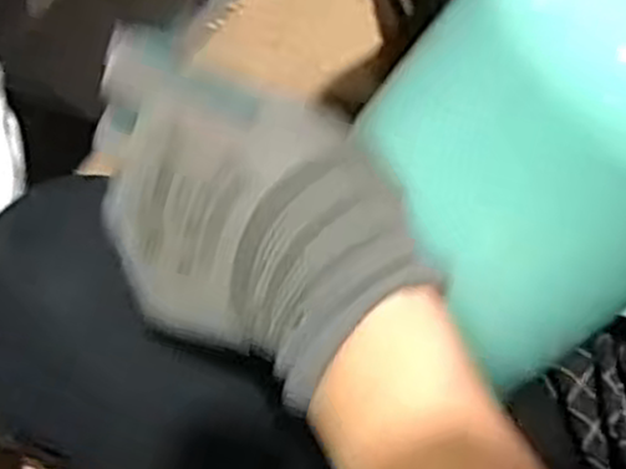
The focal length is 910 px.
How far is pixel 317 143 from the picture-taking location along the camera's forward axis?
12.11 inches

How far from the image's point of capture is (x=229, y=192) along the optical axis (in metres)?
0.31

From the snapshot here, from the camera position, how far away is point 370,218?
12.14 inches

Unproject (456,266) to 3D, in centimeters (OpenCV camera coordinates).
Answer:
(5.0, 1.0, 31.7)

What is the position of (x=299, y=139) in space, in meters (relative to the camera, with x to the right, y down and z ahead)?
(-0.004, -0.033, 0.309)

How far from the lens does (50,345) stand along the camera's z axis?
1.199 feet

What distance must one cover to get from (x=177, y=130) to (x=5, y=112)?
42.0 centimetres

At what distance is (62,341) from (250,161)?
11.6 centimetres

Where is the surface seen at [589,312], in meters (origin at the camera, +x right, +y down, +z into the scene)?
(0.098, 0.027, 0.322)

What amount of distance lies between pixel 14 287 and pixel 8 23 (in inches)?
24.59

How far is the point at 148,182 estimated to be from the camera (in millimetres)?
318

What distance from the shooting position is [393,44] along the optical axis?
88.2 centimetres

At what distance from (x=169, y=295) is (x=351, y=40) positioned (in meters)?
0.60

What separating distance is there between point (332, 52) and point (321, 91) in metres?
0.04

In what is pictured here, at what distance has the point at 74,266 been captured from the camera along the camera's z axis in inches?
14.01

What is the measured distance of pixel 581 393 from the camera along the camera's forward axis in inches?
16.13

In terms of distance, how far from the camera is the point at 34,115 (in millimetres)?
968

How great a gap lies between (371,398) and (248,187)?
0.08 m
